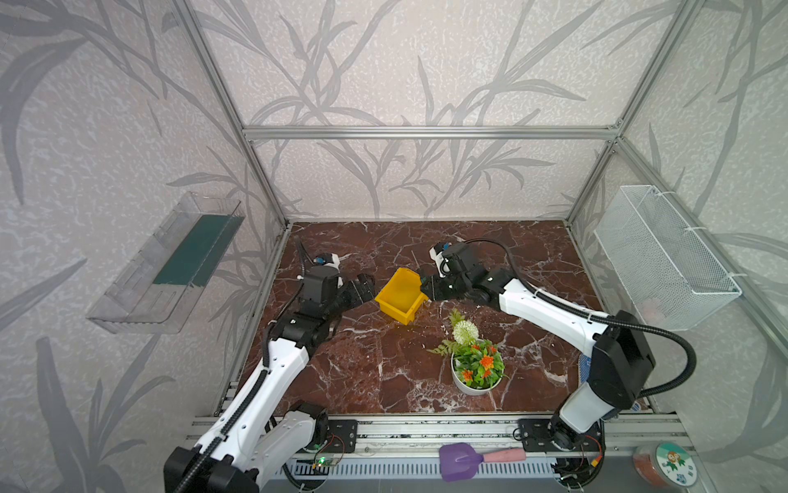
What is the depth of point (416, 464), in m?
0.716
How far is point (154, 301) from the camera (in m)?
0.628
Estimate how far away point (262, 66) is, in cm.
83.4
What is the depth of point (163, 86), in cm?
68.8
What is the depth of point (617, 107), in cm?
92.4
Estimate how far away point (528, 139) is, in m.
1.013
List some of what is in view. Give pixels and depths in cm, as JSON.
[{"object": "white wire mesh basket", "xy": [673, 277], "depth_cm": 64.5}, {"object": "purple pink toy spatula", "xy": [459, 460], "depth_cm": 70.6}, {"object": "potted artificial flowers", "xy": [478, 363], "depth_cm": 68.5}]
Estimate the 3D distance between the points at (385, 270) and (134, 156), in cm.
71.7
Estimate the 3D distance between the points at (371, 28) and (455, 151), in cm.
44.0
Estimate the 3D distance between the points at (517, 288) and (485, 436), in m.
0.445
